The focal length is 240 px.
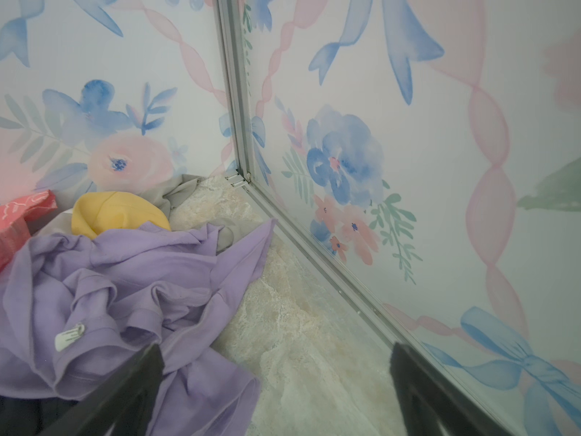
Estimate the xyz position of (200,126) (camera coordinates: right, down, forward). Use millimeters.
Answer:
(-196, -183, 512)

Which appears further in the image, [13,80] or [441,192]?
[13,80]

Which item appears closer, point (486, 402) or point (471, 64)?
point (471, 64)

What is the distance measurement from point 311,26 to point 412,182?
0.22m

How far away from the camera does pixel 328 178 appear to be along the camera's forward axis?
1.315ft

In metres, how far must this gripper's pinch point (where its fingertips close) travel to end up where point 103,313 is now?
0.22

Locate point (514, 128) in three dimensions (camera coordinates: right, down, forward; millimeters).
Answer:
(168, -63, 194)

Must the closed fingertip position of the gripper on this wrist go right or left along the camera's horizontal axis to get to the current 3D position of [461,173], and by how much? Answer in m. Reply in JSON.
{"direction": "right", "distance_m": 0.165}

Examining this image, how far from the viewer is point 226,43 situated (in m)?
0.44

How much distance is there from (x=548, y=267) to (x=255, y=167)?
525mm

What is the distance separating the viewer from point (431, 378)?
0.256 ft

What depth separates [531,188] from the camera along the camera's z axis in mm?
201

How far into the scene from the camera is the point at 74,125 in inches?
14.90

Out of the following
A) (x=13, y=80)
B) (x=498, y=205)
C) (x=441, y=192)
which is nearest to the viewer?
(x=498, y=205)

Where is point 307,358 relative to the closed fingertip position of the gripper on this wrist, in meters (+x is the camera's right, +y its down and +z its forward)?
(0.027, 0.120, 0.222)

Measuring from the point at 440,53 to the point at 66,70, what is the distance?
1.577 ft

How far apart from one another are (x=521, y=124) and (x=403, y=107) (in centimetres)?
9.5

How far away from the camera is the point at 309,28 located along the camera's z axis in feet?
1.02

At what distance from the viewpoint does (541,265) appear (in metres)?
0.22

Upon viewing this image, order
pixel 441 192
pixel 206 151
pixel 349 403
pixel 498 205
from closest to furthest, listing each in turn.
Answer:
pixel 498 205 < pixel 441 192 < pixel 349 403 < pixel 206 151

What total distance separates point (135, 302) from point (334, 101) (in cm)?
33.1

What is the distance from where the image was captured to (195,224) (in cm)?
46.2

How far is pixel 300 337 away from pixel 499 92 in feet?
1.03

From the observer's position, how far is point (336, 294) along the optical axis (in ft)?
1.26

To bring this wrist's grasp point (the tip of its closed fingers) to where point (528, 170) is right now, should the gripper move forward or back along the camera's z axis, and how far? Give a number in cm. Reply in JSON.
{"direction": "forward", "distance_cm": 10.4}

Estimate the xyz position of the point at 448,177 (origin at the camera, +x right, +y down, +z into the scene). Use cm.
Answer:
(15.4, -3.7, 24.8)

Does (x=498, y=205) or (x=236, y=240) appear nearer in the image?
(x=498, y=205)
